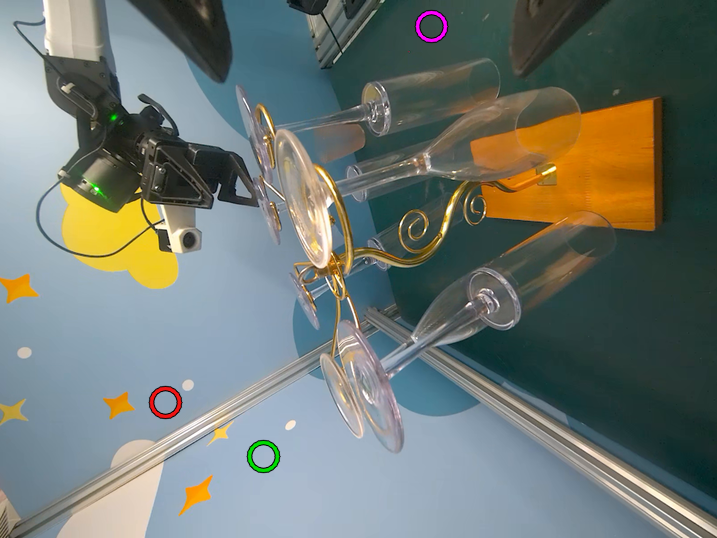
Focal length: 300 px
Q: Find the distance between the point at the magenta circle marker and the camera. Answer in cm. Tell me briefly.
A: 43.9 centimeters or so.
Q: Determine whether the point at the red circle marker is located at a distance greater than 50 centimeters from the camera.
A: Yep.
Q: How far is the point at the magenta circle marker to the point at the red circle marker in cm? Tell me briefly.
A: Somewhere around 88.8 centimeters.
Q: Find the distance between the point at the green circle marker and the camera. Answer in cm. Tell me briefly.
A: 63.2 centimeters, roughly.
